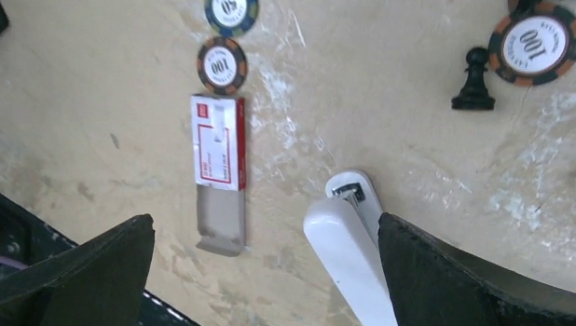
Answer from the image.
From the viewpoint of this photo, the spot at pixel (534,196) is 9.0 inches away.
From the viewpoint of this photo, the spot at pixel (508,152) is 9.0 inches away.
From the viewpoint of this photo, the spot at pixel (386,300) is 9.2 inches away.
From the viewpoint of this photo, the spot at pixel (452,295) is 3.6 inches away.
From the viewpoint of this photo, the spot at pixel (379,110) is 9.9 inches away.
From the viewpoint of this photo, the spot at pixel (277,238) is 12.2 inches away.
